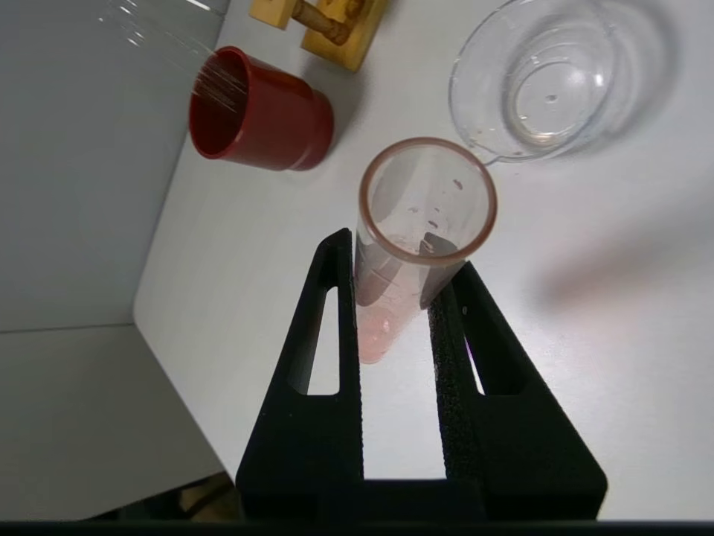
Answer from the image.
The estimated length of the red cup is 4.4 in.
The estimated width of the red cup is 2.9 in.
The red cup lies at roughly 13.3 in from the camera.
